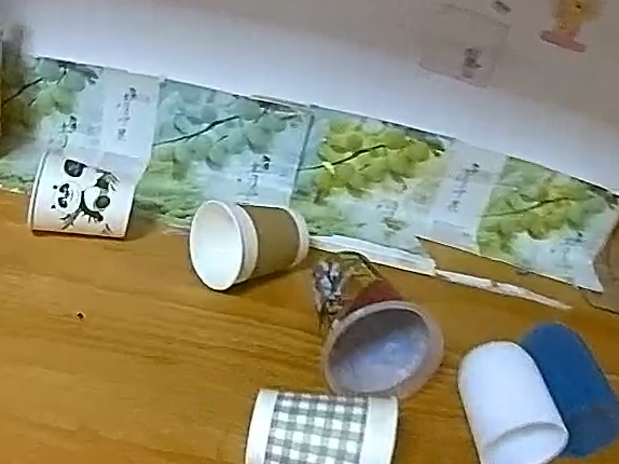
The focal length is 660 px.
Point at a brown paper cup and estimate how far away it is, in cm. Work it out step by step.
Position in the image: (233, 242)
Endpoints: (188, 242), (305, 254)
Apparent span = √((305 - 188)² + (254 - 242)²) = 118 px
True span ≈ 9.9 cm
Depth = focal length × true span / apparent span = 660 × 9.9 / 118 = 55.4 cm
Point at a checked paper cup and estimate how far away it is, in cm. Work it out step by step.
Position in the image: (317, 441)
Endpoints: (250, 425), (391, 454)
Apparent span = √((391 - 250)² + (454 - 425)²) = 144 px
True span ≈ 8.5 cm
Depth = focal length × true span / apparent span = 660 × 8.5 / 144 = 39.0 cm
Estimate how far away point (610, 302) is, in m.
0.664
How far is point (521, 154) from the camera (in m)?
0.647
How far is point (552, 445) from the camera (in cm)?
43.9
